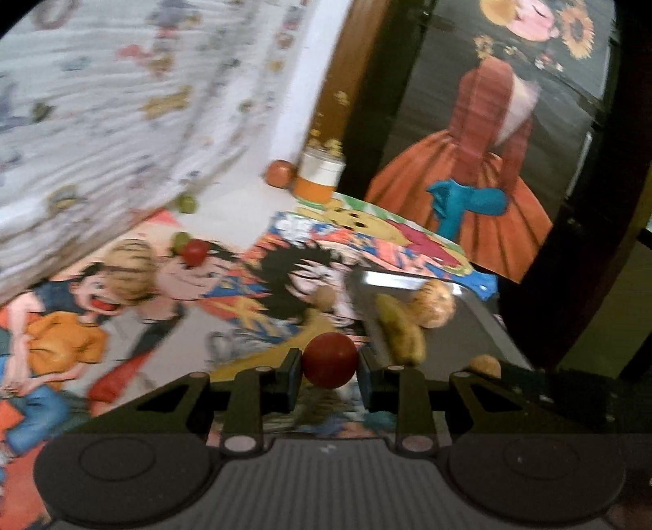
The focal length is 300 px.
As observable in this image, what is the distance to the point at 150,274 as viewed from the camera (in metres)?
0.22

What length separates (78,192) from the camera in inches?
6.69

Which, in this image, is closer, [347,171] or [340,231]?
[340,231]

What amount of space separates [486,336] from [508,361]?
0.150 feet

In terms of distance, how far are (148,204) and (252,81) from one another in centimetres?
23.5

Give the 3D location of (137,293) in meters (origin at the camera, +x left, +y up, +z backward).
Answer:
(0.157, -0.010, -0.213)

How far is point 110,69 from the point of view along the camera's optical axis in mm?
140

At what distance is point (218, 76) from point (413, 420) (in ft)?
1.38

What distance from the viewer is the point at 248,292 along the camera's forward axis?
289 millimetres

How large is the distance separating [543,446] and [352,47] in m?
0.71

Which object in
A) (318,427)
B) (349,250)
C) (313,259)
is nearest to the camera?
(318,427)

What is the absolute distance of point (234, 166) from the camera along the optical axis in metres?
0.50

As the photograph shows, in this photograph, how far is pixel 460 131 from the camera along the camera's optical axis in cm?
72.1

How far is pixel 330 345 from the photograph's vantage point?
13.4cm

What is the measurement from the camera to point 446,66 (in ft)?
2.10

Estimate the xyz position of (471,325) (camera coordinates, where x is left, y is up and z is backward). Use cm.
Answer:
(-18.5, -5.6, -35.8)

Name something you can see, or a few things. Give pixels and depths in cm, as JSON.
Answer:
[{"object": "banana", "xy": [401, 332], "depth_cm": 27.1}, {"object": "pale striped melon", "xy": [435, 303], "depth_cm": 30.4}, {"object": "dark red round fruit", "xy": [329, 359], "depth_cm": 13.1}, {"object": "metal tray", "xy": [480, 325], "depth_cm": 36.2}]

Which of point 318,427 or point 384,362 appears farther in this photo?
point 384,362
